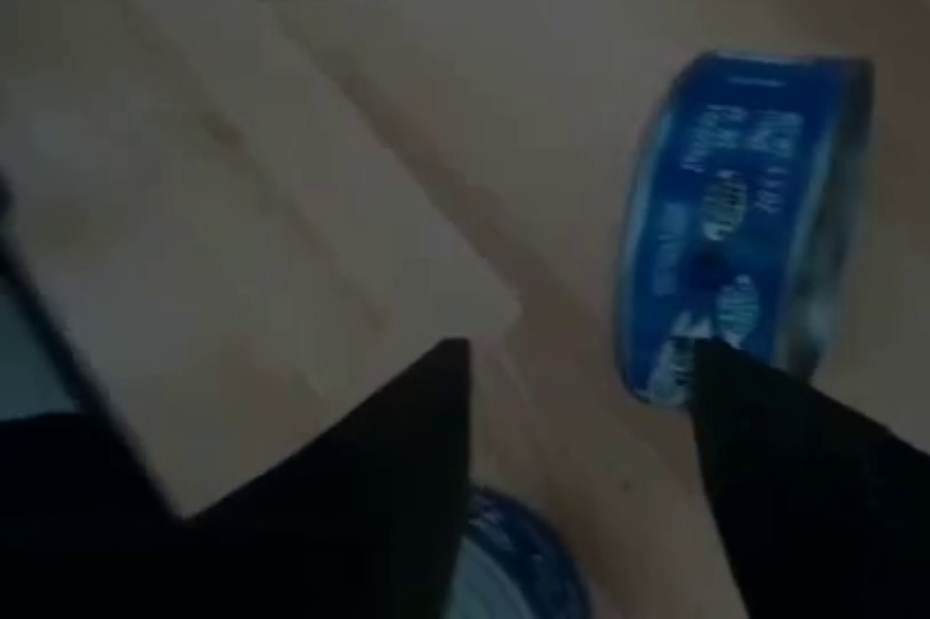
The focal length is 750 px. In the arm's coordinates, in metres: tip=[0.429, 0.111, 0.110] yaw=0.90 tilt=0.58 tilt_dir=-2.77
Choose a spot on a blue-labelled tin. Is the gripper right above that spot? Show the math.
Blue-labelled tin: pixel (519, 597)
Spot straight below the gripper: (652, 330)
Gap right in the image ≈ -0.058 m
Gap up in the image ≈ -0.094 m
Image right, in the arm's axes = (cos(yaw), sin(yaw)) = (cos(0.90), sin(0.90)) = (0.622, 0.783)
Image up, in the arm's axes = (-sin(yaw), cos(yaw)) = (-0.783, 0.622)
Move = gap right * image right + gap up * image up = -0.058 * (0.622, 0.783) + (-0.094) * (-0.783, 0.622) = (0.038, -0.104) m
New position = tip + move = (0.429, 0.111) + (0.038, -0.104) = (0.467, 0.007) m
Length of the move = sqrt(0.038^2 + (-0.104)^2) = 0.111 m
Lined up (within 0.02 m)? 0.111 >= 0.02, so no
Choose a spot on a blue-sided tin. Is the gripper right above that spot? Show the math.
Blue-sided tin: pixel (748, 181)
Spot straight below the gripper: (652, 330)
Gap right in the image ≈ 0.014 m
Gap up in the image ≈ 0.027 m
Image right, in the arm's axes = (cos(yaw), sin(yaw)) = (cos(0.90), sin(0.90)) = (0.622, 0.783)
Image up, in the arm's axes = (-sin(yaw), cos(yaw)) = (-0.783, 0.622)
Move = gap right * image right + gap up * image up = 0.014 * (0.622, 0.783) + 0.027 * (-0.783, 0.622) = (-0.012, 0.028) m
New position = tip + move = (0.429, 0.111) + (-0.012, 0.028) = (0.417, 0.139) m
Length of the move = sqrt((-0.012)^2 + 0.028^2) = 0.030 m
Lined up (within 0.02 m)? 0.030 >= 0.02, so no
